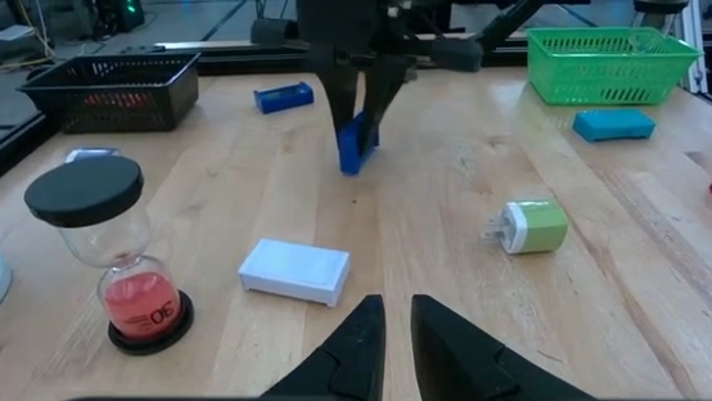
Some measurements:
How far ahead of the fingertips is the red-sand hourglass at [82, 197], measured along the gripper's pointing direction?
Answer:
The red-sand hourglass at [82, 197]: 6.9 centimetres.
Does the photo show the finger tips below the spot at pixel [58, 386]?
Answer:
No.
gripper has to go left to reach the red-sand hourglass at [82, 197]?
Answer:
Yes.
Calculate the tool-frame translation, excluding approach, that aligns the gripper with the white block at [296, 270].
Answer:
It's 4.6 centimetres left and 4.9 centimetres down in the gripper's frame.
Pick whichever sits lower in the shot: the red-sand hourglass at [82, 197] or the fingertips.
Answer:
The fingertips are lower in the shot.
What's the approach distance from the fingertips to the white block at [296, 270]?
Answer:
Around 13.0 centimetres forward.
